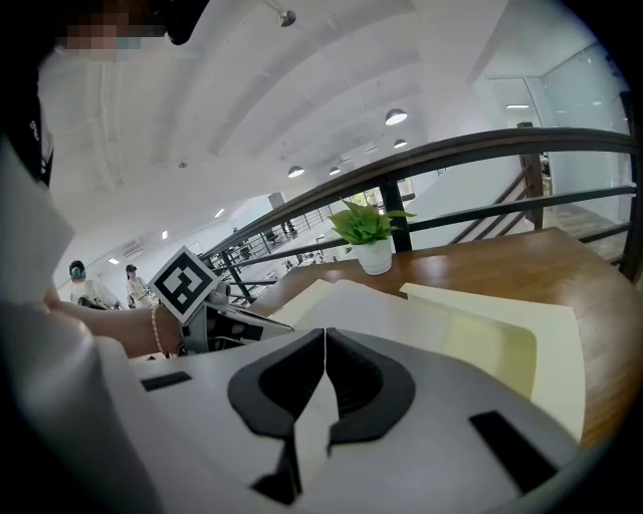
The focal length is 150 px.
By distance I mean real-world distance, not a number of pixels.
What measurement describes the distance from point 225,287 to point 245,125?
4.421 meters

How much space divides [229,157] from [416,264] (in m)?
5.333

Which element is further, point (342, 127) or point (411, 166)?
point (342, 127)

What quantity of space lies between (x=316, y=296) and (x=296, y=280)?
180 mm

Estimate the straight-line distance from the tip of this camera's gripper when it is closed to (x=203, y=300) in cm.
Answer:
13.6

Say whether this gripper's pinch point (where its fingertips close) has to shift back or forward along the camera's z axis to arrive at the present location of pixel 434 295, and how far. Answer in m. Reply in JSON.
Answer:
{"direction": "forward", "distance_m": 0.077}

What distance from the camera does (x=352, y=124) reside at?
375.7 centimetres

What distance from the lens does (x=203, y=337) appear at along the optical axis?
135 mm

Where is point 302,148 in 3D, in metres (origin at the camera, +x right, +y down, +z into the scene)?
(-0.709, -3.555, 4.384)

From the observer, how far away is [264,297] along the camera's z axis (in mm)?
537

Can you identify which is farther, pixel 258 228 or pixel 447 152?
pixel 258 228

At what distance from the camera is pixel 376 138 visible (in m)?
4.444

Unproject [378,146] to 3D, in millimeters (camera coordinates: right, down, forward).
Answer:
(1957, -3994, 4664)

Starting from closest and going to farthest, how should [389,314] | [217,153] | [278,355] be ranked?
1. [278,355]
2. [389,314]
3. [217,153]

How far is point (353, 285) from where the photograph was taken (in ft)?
1.260

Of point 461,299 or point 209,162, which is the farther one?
point 209,162

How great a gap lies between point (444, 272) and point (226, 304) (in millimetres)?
412

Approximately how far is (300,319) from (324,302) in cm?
7.0

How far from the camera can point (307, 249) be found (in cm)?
74.5

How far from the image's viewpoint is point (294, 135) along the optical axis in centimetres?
371.0

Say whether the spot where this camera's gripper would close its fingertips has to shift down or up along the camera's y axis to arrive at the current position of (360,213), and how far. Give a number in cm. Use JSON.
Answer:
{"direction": "up", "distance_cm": 15.1}

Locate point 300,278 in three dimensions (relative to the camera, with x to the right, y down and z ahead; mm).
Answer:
(-88, 86, 562)

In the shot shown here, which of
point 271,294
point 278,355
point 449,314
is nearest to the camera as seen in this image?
point 278,355

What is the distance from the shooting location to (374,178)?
0.437m

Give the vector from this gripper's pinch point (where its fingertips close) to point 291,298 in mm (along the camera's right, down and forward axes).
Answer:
(-93, 80, 347)

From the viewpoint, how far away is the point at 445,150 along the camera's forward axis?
0.304m

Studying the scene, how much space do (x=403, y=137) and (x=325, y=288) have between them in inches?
241.57
